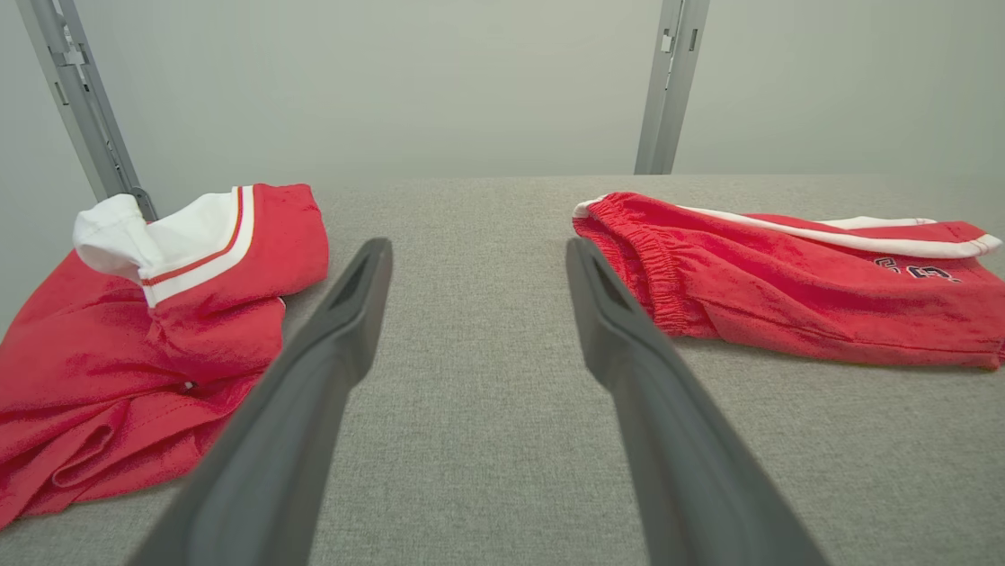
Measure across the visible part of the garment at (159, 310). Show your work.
Physical size ≈ 23.3 cm
Edges: (15, 517), (247, 186)
Size in the image = √((247 − 15)² + (517 − 186)²) = 404 px
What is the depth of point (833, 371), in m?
0.249
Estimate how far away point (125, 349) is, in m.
0.232
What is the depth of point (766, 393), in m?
0.240
